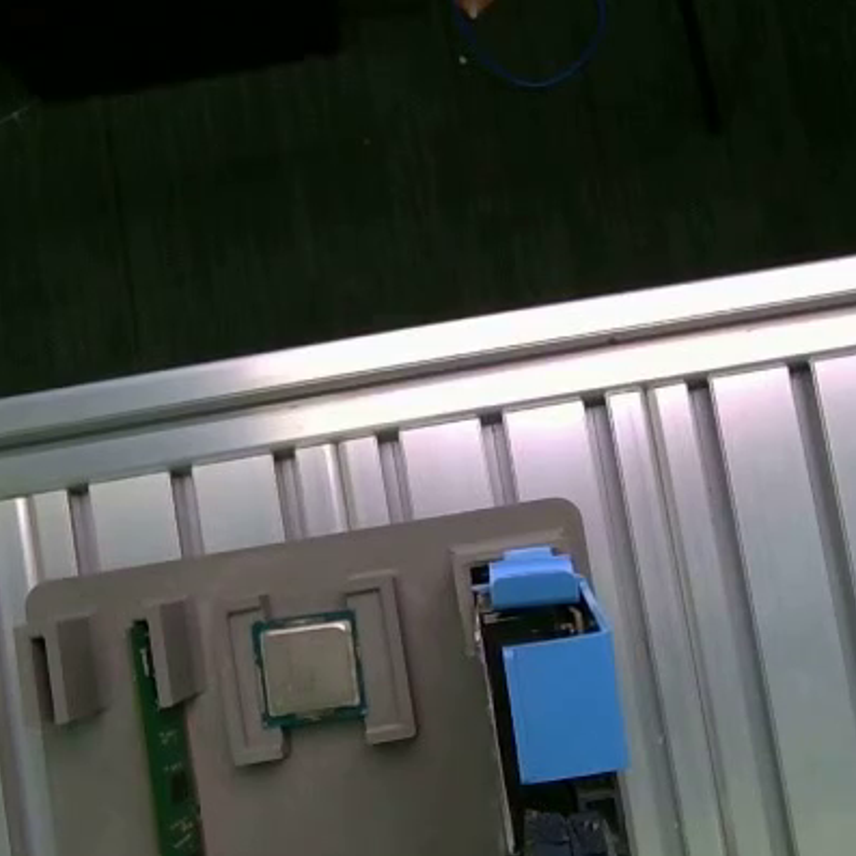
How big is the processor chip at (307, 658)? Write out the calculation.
Physical size: about 3.6 cm
Edges: (302, 618), (315, 721)
Size in the image = sqrt((315 - 302)^2 + (721 - 618)^2) = 104 px
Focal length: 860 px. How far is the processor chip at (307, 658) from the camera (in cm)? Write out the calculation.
Distance = focal length * physical size / size in the image = 860 * 3.6 / 104 = 29.8 cm
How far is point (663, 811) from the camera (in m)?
0.313
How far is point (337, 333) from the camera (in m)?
1.114
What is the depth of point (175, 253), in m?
1.120
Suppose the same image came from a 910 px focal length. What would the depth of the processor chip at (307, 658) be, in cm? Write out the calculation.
Distance = focal length * physical size / size in the image = 910 * 3.6 / 104 = 31.5 cm
